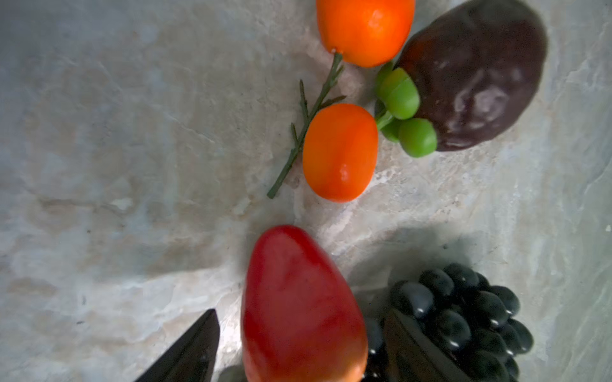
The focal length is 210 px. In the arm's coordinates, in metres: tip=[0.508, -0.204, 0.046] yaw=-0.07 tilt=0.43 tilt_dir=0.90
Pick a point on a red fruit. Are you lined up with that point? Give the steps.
Red fruit: pixel (298, 281)
Spot straight below the gripper: (299, 320)
Error right in the picture ≈ 0.000 m
Error up in the picture ≈ 0.016 m
Picture right, in the arm's axes = (cos(yaw), sin(yaw)) = (cos(-0.07), sin(-0.07)) = (0.998, -0.070)
Picture up, in the arm's axes = (-sin(yaw), cos(yaw)) = (0.070, 0.998)
Move = error right × picture right + error up × picture up = 0.000 × (0.998, -0.070) + 0.016 × (0.070, 0.998) = (0.001, 0.016) m
New position = tip + move = (0.508, -0.204) + (0.001, 0.016) = (0.509, -0.188) m
Distance to move = √(0.001² + 0.016²) = 0.016 m
Lined up (within 0.02 m)? 0.016 < 0.02, so yes
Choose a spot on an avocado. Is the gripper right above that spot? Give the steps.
Avocado: pixel (480, 72)
Spot straight below the gripper: (299, 320)
Error right in the picture ≈ 0.066 m
Error up in the picture ≈ 0.096 m
Picture right, in the arm's axes = (cos(yaw), sin(yaw)) = (cos(-0.07), sin(-0.07)) = (0.998, -0.070)
Picture up, in the arm's axes = (-sin(yaw), cos(yaw)) = (0.070, 0.998)
Move = error right × picture right + error up × picture up = 0.066 × (0.998, -0.070) + 0.096 × (0.070, 0.998) = (0.073, 0.091) m
New position = tip + move = (0.508, -0.204) + (0.073, 0.091) = (0.581, -0.113) m
Distance to move = √(0.073² + 0.091²) = 0.117 m
Lined up (within 0.02 m)? 0.117 ≥ 0.02, so no
